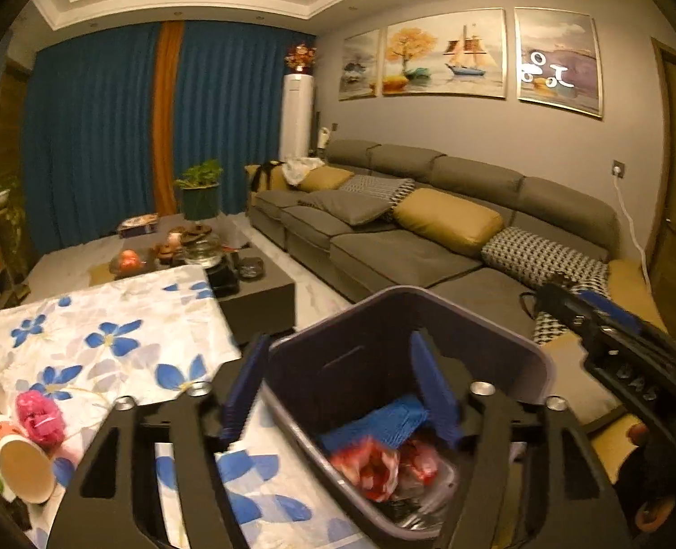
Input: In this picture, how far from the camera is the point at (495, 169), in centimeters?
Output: 142.8 centimeters.
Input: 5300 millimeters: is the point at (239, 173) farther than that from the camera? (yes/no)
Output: No.
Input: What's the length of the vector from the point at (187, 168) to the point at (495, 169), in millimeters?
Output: 3004 millimeters.
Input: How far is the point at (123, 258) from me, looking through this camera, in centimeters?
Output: 86.3 centimeters.
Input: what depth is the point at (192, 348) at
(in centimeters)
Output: 30.3 centimeters.
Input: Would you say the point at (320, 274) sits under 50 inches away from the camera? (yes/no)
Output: No.
